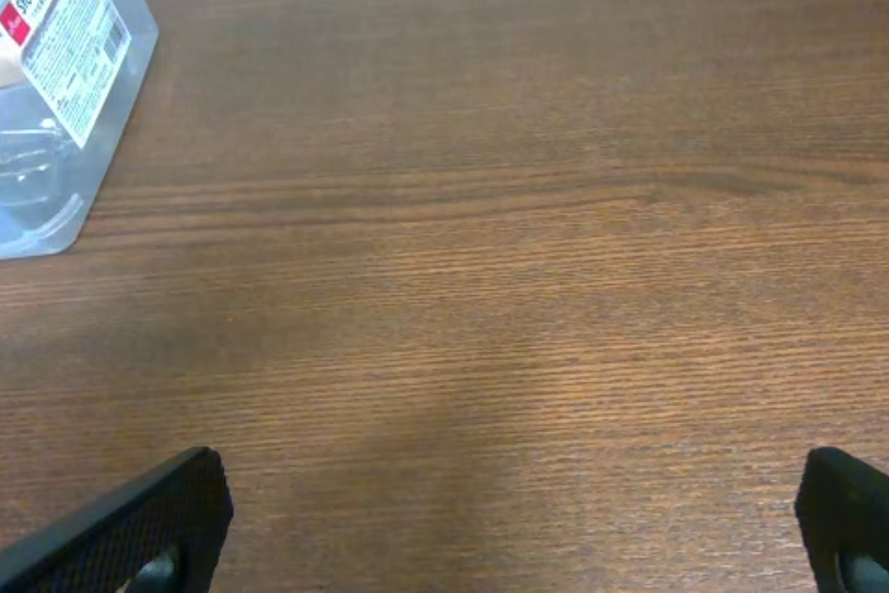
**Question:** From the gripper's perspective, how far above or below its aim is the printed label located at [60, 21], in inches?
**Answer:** 2 inches up

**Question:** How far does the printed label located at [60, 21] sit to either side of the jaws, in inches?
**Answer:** 7 inches to the left

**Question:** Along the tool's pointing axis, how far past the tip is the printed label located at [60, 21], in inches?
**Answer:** 7 inches

